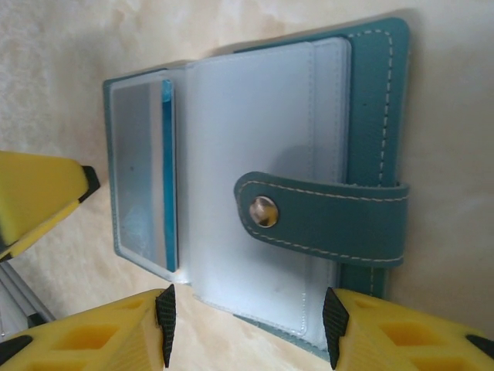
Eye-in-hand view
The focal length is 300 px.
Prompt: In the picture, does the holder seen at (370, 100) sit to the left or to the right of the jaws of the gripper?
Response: right

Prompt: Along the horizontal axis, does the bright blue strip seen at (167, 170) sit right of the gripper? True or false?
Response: false

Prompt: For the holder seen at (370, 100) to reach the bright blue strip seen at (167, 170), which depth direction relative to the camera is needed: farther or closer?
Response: farther

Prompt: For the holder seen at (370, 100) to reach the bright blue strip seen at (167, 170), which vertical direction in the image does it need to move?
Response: down

